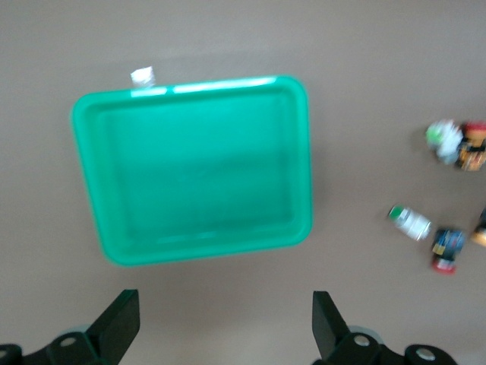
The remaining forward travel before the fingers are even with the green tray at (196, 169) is 307 millimetres.
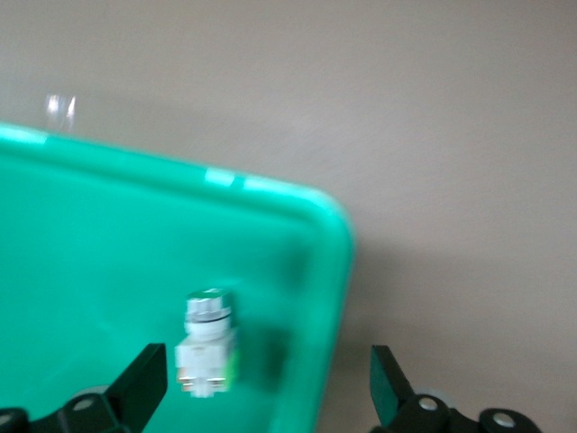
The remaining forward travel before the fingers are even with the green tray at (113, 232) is 96 millimetres.
